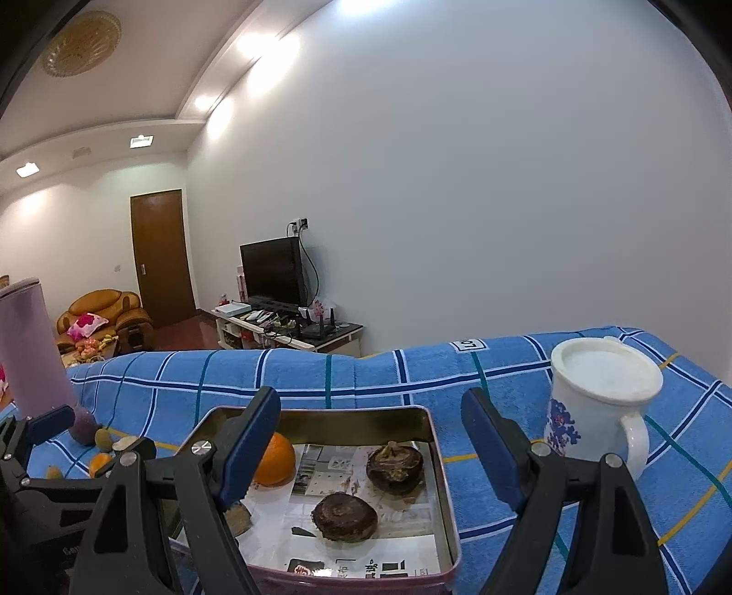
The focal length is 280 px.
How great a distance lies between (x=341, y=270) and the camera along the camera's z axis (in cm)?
161.0

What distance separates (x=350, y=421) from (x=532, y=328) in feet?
3.373

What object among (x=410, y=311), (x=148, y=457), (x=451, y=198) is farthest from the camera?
(x=410, y=311)

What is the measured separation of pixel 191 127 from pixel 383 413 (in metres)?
4.246

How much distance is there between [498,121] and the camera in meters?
0.838

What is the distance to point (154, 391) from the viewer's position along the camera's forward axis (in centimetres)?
27.3

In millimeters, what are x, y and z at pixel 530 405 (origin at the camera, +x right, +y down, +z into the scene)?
(158, 88, 234)

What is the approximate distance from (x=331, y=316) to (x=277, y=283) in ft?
1.832

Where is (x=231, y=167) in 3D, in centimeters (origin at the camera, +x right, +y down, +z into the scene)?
(-134.7, -146.1, 223.7)

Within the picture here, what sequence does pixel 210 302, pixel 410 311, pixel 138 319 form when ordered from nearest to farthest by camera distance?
pixel 410 311 → pixel 138 319 → pixel 210 302

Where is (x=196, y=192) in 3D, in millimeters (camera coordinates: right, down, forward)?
(-2331, -1677, 3015)

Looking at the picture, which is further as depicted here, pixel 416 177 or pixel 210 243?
pixel 210 243

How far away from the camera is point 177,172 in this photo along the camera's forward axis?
3203mm

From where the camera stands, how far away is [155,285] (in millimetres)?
3276

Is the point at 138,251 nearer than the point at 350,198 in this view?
No

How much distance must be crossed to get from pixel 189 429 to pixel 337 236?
1441 millimetres

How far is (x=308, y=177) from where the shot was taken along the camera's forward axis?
1.599 metres

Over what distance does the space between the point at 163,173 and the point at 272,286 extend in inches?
133.25

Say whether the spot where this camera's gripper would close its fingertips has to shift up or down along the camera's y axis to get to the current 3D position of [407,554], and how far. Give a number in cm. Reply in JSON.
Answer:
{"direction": "down", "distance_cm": 11.2}

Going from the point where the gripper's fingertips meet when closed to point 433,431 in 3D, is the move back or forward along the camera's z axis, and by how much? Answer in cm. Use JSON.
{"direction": "forward", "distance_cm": 5.7}

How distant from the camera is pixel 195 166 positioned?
295.9 centimetres

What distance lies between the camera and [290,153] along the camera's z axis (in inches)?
64.89

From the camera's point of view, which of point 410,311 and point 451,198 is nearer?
point 451,198

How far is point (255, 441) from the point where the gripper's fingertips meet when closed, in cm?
6.0

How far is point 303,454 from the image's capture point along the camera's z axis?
0.227 m

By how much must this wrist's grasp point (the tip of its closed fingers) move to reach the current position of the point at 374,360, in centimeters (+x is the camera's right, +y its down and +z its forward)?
(0.4, 0.9, 16.1)

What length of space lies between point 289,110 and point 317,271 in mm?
1228
